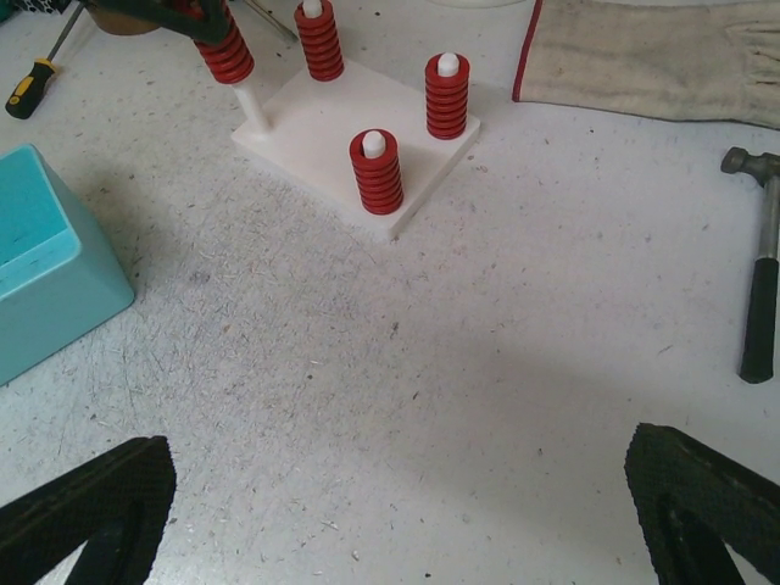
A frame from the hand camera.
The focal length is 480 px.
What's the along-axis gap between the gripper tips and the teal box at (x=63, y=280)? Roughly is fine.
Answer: Approximately 7in.
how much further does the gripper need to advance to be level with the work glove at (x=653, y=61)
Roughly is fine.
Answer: About 13in, forward only.
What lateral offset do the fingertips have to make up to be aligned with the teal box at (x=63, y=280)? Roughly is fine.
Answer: For the teal box at (x=63, y=280): 8in to the left.
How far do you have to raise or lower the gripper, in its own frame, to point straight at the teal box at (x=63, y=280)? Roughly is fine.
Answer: The up/down move of the end effector in its own frame that lines it up with the teal box at (x=63, y=280) is 2in down.
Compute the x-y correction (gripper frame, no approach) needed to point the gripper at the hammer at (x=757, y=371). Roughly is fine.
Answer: To center the hammer at (x=757, y=371) on the tool axis, the gripper moves 8in to the right and 3in down.
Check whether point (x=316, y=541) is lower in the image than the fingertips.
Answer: Yes.
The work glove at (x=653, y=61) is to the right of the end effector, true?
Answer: Yes.
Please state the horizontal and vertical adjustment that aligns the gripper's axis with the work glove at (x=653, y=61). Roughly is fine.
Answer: To center the work glove at (x=653, y=61) on the tool axis, the gripper moves 8in to the right and 3in up.
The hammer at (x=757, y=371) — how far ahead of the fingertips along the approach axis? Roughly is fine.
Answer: About 6in.
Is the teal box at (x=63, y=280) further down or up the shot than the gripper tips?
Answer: In the shot, the teal box at (x=63, y=280) appears further up.
